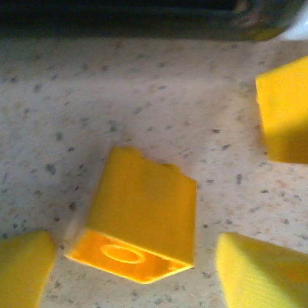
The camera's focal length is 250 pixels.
- What's the image-vertical offset of the yellow-orange lego at 137,215 from the gripper's line in the wrist camera?
- 2.3 centimetres up
- How far into the scene is the yellow-orange lego at 137,215, counting from the camera?
- 7.4 centimetres
